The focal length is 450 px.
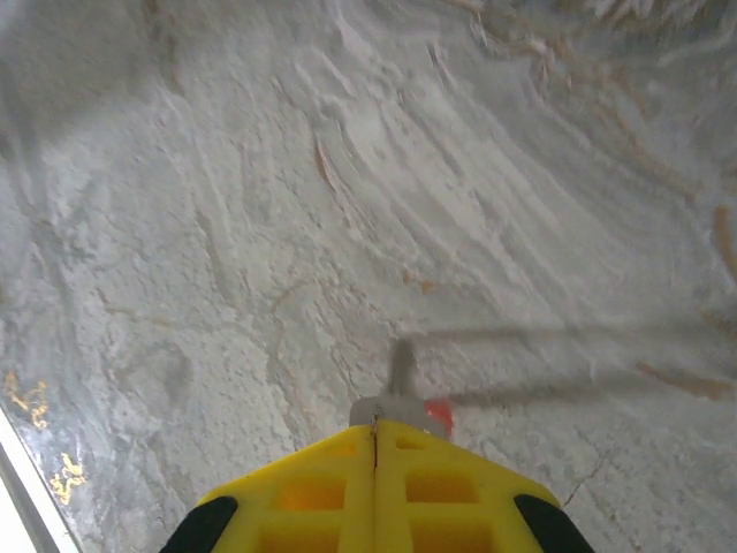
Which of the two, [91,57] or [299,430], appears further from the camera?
[91,57]

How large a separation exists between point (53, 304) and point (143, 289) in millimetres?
54

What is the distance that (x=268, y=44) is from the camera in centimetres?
19.2

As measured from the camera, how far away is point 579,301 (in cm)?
13.4

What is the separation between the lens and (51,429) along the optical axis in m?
0.195

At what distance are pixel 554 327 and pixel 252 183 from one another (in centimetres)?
12.5

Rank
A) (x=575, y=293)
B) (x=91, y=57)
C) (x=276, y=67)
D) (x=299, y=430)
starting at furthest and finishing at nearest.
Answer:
(x=91, y=57) → (x=276, y=67) → (x=299, y=430) → (x=575, y=293)

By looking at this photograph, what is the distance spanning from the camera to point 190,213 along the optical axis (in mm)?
190

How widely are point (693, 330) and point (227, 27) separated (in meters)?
0.215

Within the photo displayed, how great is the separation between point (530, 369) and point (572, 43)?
0.108 m

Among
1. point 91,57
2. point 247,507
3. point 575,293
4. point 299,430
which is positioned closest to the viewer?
point 247,507

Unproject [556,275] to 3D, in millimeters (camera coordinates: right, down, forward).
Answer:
(57, 0, 137)

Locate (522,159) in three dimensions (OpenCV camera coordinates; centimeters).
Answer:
(5.0, -3.9, 14.7)

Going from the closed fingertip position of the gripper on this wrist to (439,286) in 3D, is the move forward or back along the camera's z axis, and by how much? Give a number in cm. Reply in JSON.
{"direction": "forward", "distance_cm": 5.6}

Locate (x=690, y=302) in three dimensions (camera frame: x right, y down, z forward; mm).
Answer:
(89, 7, 124)

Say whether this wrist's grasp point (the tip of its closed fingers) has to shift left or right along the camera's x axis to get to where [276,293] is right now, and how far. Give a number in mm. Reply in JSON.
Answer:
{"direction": "left", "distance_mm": 36}

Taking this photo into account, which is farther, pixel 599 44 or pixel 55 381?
pixel 55 381

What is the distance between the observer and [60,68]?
0.238 m

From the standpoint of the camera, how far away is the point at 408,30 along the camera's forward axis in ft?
0.559

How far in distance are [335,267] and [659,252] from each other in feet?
0.335

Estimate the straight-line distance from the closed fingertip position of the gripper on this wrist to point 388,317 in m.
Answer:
0.064

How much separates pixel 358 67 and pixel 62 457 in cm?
20.4

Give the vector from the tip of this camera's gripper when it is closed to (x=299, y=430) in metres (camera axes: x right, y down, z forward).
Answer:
(-0.025, 0.018, 0.063)

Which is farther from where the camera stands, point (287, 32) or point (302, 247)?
point (287, 32)

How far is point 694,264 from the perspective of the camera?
4.95 inches

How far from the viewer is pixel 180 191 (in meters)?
0.194

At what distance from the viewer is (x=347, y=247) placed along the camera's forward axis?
163 mm
